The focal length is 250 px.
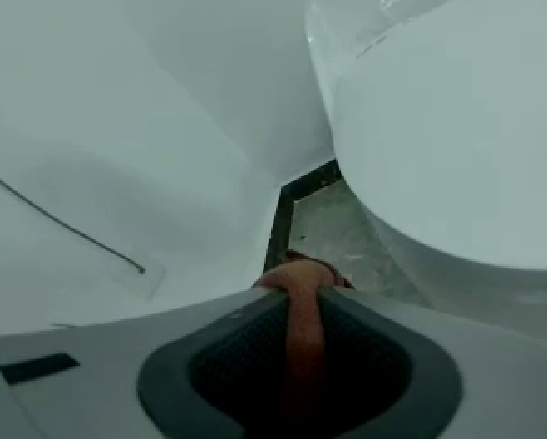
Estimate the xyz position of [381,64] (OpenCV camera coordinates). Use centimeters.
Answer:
(13.3, -19.2, 25.4)

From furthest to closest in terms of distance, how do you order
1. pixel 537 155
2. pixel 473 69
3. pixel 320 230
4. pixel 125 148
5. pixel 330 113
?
1. pixel 320 230
2. pixel 125 148
3. pixel 330 113
4. pixel 473 69
5. pixel 537 155

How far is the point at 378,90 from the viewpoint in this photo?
227 mm

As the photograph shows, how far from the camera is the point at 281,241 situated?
905mm

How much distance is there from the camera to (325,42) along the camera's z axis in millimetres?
352

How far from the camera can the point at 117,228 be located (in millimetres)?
516

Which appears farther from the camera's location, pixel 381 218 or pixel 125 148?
pixel 125 148

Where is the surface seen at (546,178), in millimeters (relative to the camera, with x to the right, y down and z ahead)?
(128, -12, 77)

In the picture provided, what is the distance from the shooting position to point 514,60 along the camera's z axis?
109mm

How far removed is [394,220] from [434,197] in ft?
0.089

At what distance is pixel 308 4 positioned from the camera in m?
0.336

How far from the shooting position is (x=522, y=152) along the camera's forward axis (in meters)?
0.091

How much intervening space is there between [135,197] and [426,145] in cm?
60.4

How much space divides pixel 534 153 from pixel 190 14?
0.898m

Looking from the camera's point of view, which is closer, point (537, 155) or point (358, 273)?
point (537, 155)

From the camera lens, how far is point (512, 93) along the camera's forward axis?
0.104 m

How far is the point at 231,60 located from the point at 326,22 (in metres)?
0.462
